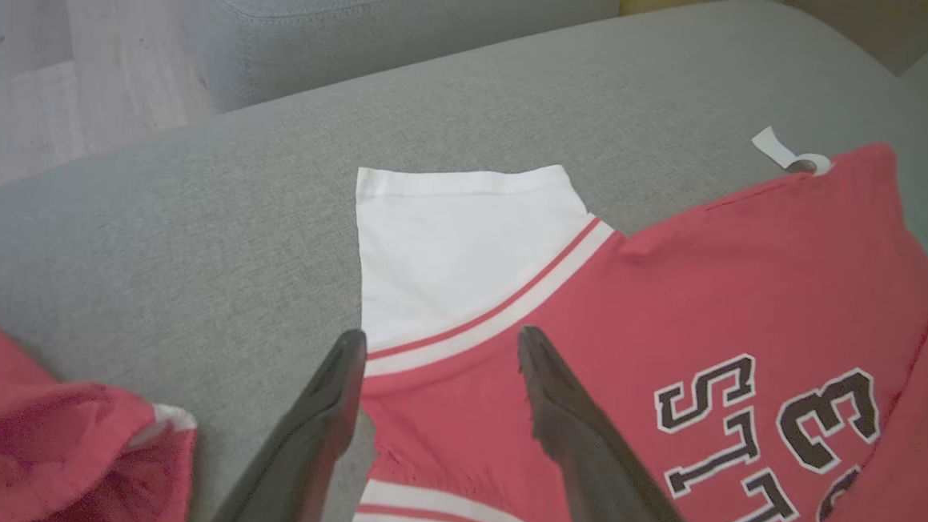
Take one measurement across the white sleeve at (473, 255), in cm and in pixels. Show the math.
True span ≈ 11.7 cm
Edges: (360, 259), (559, 253)
Span in the image = √((559 − 360)² + (259 − 253)²) = 199 px
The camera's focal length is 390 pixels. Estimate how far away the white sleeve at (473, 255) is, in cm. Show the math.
Distance = focal length × true span ÷ span in the image = 390 × 11.7 ÷ 199 = 22.9 cm
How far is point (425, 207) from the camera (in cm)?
24.1
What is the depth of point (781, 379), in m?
0.215
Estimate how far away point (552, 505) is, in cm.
18.0
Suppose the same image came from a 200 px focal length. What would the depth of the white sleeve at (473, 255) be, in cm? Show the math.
Distance = focal length × true span ÷ span in the image = 200 × 11.7 ÷ 199 = 11.8 cm
